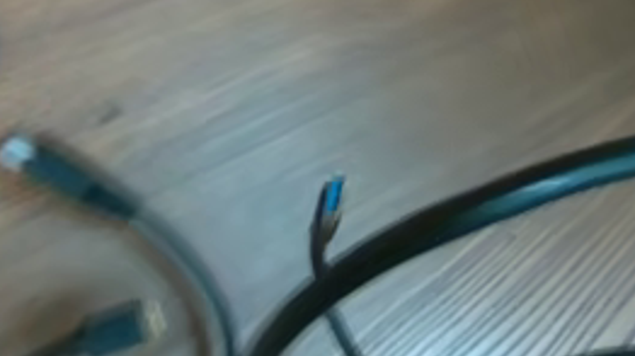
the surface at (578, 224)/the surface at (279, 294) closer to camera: the surface at (279, 294)
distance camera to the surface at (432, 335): 386 mm
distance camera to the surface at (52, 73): 290 mm
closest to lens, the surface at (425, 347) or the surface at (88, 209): the surface at (88, 209)
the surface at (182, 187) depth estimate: 316 mm
